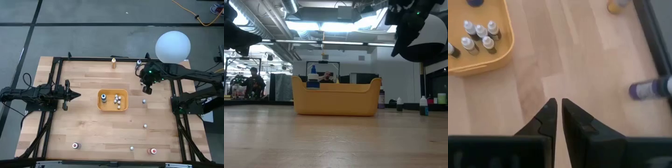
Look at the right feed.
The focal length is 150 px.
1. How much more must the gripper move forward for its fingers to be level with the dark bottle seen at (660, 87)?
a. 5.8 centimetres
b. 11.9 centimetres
b
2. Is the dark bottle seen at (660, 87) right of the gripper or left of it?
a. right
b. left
a
